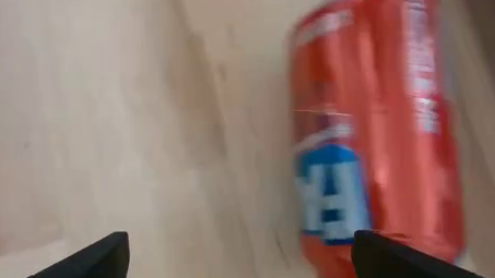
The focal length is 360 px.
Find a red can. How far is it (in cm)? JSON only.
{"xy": [378, 176], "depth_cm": 13.0}
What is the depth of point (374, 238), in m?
0.10
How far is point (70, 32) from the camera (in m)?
0.20
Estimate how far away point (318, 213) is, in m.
0.14
